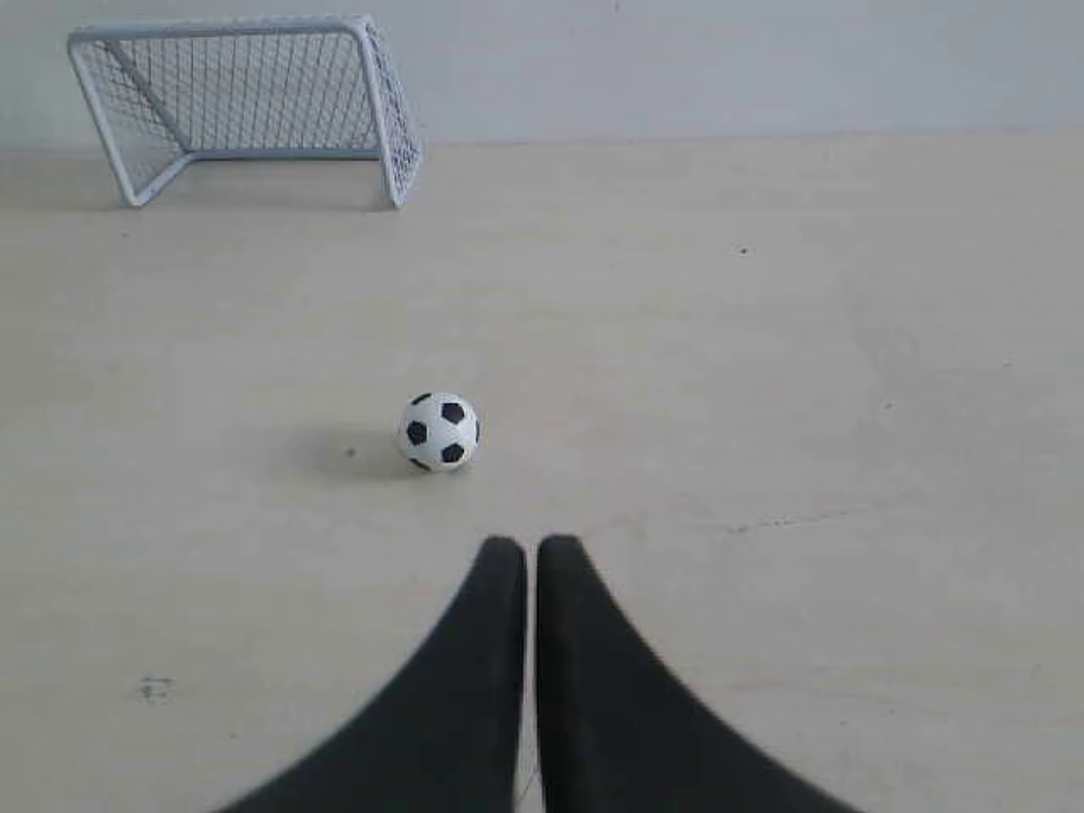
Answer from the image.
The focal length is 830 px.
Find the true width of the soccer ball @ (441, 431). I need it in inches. 1.4 inches
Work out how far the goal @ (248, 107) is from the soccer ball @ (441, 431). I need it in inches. 16.4 inches
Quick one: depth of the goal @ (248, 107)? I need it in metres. 0.650 metres
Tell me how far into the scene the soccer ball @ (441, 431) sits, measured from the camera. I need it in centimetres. 35.4 centimetres
